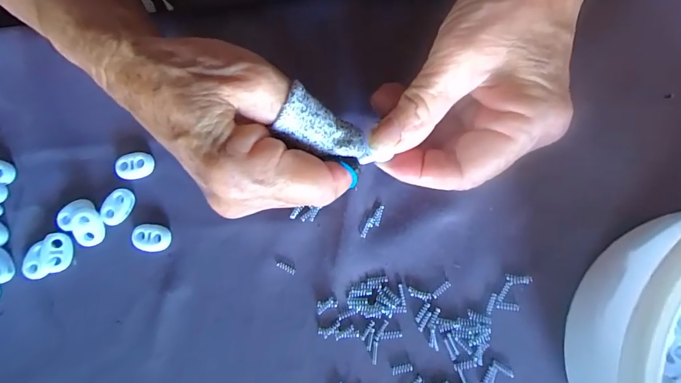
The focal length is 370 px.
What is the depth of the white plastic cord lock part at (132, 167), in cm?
22.2
